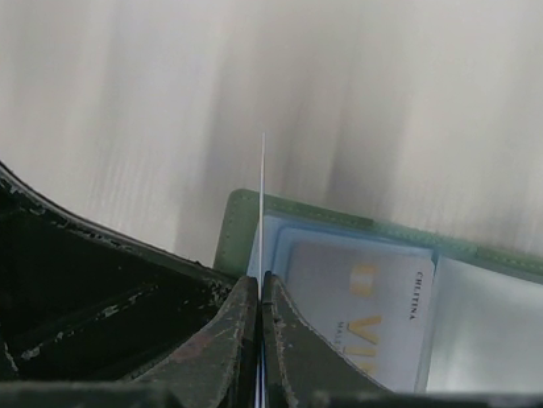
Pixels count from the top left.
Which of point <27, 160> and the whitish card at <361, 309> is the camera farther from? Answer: From the camera's viewpoint, the farther of point <27, 160> and the whitish card at <361, 309> is point <27, 160>.
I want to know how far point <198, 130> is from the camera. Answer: The image puts point <198, 130> at a depth of 0.254 meters.
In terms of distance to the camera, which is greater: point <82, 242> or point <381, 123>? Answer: Of the pair point <82, 242> and point <381, 123>, the one farther out is point <381, 123>.
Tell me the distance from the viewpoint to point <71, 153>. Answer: Measured from the camera, point <71, 153> is 0.284 meters away.
